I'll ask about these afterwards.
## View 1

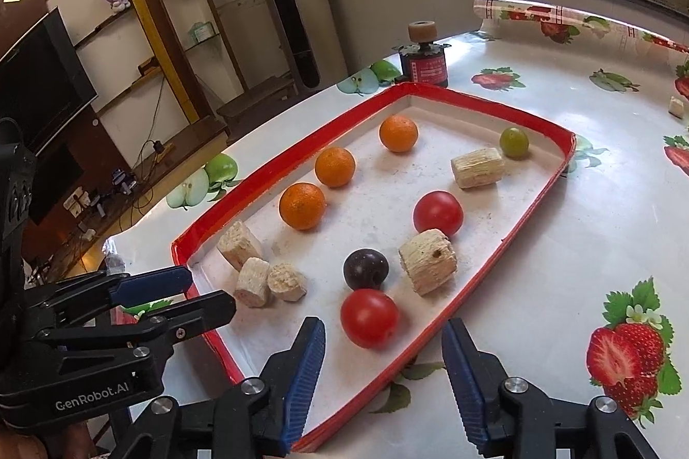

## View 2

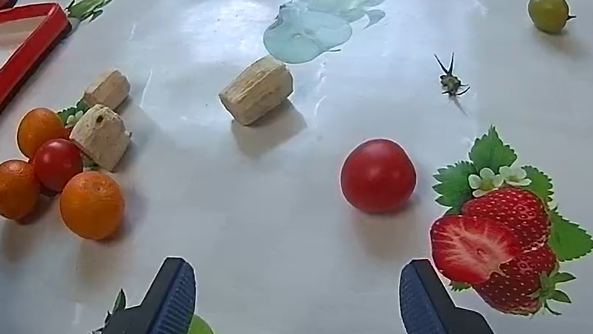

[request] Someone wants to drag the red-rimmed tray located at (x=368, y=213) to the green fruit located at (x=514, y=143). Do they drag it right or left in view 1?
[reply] Right
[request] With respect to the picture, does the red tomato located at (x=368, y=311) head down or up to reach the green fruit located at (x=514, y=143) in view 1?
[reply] Up
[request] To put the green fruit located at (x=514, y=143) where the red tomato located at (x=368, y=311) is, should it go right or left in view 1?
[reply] Left
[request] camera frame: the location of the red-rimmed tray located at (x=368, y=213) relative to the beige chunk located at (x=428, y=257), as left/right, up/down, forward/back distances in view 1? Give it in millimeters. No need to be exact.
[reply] Left: 35 millimeters, up: 31 millimeters, forward: 76 millimeters
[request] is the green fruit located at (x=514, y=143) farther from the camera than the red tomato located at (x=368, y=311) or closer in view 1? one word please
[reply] Farther
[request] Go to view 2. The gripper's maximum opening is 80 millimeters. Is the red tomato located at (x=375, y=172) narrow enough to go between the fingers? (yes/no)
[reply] Yes
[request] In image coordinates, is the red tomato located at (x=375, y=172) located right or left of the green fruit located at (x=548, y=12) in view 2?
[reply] Left
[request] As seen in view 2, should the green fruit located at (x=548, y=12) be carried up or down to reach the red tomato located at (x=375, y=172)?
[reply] Down
